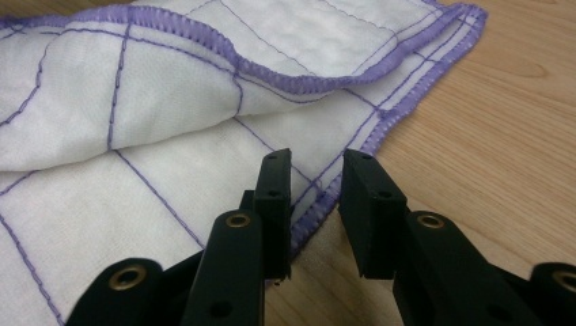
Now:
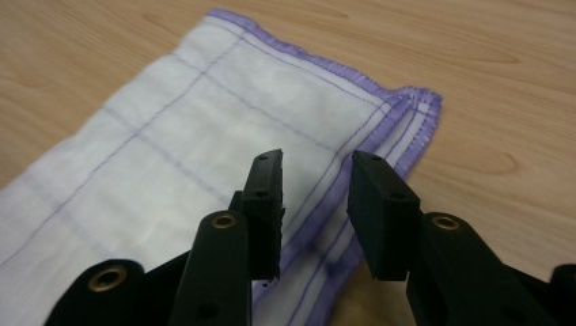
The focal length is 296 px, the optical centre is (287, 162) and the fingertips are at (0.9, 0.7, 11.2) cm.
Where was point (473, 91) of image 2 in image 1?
[514, 17]
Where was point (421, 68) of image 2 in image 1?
out of view
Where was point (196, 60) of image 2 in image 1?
out of view
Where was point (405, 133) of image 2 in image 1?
[451, 38]
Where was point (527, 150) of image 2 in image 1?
[556, 63]
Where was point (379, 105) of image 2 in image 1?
[432, 10]
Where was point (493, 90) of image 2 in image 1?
[532, 19]
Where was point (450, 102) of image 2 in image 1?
[493, 25]
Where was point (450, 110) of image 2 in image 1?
[492, 30]
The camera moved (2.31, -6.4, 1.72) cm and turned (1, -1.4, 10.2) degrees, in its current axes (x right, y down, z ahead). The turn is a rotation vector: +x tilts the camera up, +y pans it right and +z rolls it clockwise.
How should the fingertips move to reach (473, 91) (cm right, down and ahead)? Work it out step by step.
Same point in image 1: (514, 17)
Lens distortion: small
With the camera's turn undone = (514, 17) rotated by (-1, 1.4, -10.2) degrees = (494, -18)
Parallax in y = -18 - 91 = -109 px
Pixels from centre = -18 - 162 = -180 px
Depth = (focal length * move down - pixels from centre * move ahead) / parallax = (296 * (-6.4) - (-180) * 1.72) / (-109) = (-1894.4 - (-309.6)) / (-109) = -1584.8 / (-109) = 14.5 cm
Right of the camera = (x - centre x) * depth / focal length = (473 - 287) * 14.5 / 296 = 9.1 cm
Down from the camera = (y - centre y) * depth / focal length = (91 - 162) * 14.5 / 296 = -3.5 cm
Offset = (right, down, depth) - fingertips = (9.1, -3.5, 14.5) - (0.9, 0.7, 11.2) = (8.2, -4.2, 3.3) cm
Would closing now pinch that exact spot? no
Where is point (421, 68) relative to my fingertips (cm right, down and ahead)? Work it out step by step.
Same point in image 1: out of view, so can't triangulate
Estimated depth: about 15.8 cm
Right of the camera = (x - centre x) * depth / focal length = (421 - 287) * 15.8 / 296 = 7.2 cm
Down from the camera = (y - centre y) * depth / focal length = (68 - 162) * 15.8 / 296 = -5.0 cm
Offset = (right, down, depth) - fingertips = (7.2, -5.0, 15.8) - (0.9, 0.7, 11.2) = (6.3, -5.7, 4.6) cm
Would closing now pinch that exact spot? no
